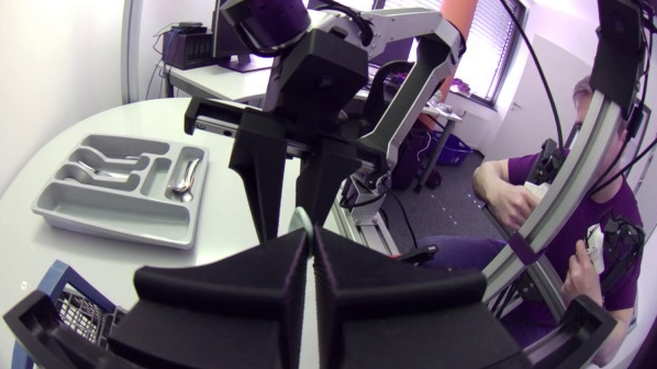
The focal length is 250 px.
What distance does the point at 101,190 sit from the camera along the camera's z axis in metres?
0.31

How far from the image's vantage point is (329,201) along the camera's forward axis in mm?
172

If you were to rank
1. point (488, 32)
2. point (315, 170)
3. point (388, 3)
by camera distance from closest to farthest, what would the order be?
point (315, 170) < point (388, 3) < point (488, 32)

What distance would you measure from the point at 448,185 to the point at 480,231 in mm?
620

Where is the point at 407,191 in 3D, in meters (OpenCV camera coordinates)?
(0.659, 0.065, 2.020)

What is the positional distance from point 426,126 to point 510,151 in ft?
5.94

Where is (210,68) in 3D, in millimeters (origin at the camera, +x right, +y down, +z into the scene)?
(-647, -635, 1155)

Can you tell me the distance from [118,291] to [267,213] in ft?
1.06

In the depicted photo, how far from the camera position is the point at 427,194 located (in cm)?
206.6

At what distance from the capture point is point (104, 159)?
0.40m

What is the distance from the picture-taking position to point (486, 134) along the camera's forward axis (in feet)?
10.30

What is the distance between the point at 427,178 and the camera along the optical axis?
2.19 m

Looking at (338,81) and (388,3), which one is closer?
(338,81)

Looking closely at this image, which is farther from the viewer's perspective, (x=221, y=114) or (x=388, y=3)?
(x=388, y=3)

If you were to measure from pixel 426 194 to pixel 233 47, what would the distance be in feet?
6.06

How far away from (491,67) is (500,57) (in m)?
0.24

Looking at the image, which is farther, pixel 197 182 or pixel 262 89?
pixel 262 89

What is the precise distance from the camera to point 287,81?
0.485ft

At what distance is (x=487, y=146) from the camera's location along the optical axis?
3115 millimetres

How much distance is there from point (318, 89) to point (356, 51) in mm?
36

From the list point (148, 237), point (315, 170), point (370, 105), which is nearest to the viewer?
point (315, 170)

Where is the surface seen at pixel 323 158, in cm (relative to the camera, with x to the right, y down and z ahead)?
(-0.3, -1.8, 17.1)

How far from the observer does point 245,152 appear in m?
0.16
